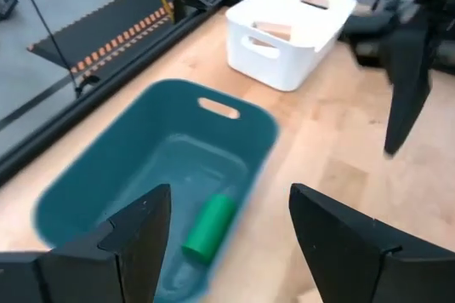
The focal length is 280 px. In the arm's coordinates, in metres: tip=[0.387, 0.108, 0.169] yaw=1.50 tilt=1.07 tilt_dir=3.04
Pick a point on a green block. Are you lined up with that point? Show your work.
Green block: pixel (210, 225)
Going straight down, the gripper lands at: (209, 286)
Gap right in the picture ≈ 0.003 m
Gap up in the picture ≈ 0.056 m
Picture right, in the arm's axes = (cos(yaw), sin(yaw)) = (cos(1.50), sin(1.50)) = (0.071, 0.997)
Picture up, in the arm's axes = (-sin(yaw), cos(yaw)) = (-0.997, 0.071)
Move = gap right × picture right + gap up × picture up = 0.003 × (0.071, 0.997) + 0.056 × (-0.997, 0.071) = (-0.056, 0.007) m
Goal = tip + move = (0.387, 0.108) + (-0.056, 0.007) = (0.331, 0.115) m
Distance to move = √((-0.056)² + 0.007²) = 0.056 m
Lined up (within 0.02 m)? 0.056 ≥ 0.02, so no
